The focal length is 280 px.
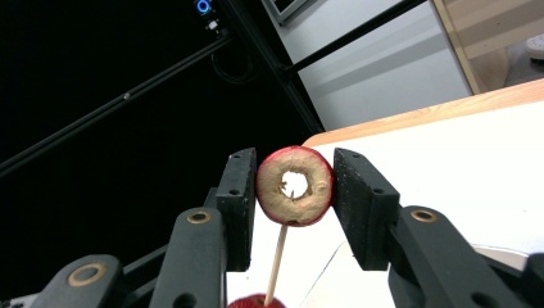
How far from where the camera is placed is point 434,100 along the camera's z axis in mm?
1406

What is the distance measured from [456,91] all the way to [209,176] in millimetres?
1234

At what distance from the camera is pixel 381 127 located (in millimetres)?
488

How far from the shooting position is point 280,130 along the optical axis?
1.515 m

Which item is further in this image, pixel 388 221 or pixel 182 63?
pixel 182 63

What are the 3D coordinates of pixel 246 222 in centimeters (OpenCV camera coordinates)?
(-0.6, 1.8, 7.2)

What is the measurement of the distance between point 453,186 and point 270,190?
0.813 ft

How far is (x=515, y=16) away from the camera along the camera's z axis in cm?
106.9

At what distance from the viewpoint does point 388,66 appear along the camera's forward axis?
144.8 centimetres

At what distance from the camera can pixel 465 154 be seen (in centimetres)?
28.8

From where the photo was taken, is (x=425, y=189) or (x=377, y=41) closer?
(x=425, y=189)

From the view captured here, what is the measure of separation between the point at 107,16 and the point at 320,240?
4.044 feet

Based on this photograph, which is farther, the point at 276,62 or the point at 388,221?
the point at 276,62

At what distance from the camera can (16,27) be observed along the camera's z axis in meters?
0.940

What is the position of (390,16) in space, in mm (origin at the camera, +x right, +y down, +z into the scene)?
(428, -495, 995)

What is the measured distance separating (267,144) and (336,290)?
1237 millimetres

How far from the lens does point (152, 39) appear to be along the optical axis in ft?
3.870

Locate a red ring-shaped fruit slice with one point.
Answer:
(295, 186)
